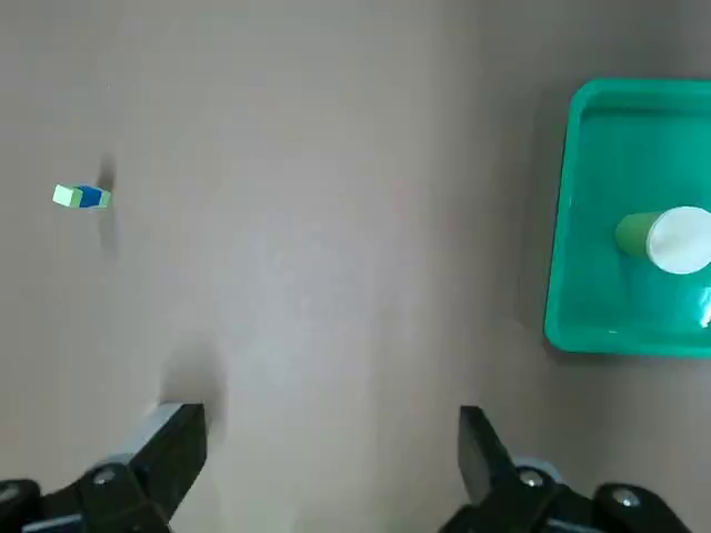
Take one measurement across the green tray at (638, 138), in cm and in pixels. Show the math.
Actual size ~ 31.7 cm
Edge pixels: (627, 353), (633, 80)
Size in pixels = sqrt((633 - 627)**2 + (353 - 80)**2) = 273 px
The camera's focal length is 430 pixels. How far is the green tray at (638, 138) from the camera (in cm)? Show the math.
Distance = focal length * actual size / size in pixels = 430 * 31.7 / 273 = 49.9 cm
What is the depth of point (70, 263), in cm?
59.2
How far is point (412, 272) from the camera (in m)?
0.560
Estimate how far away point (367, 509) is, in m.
0.604
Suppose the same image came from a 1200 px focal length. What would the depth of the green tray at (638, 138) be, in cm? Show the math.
Distance = focal length * actual size / size in pixels = 1200 * 31.7 / 273 = 139.3 cm
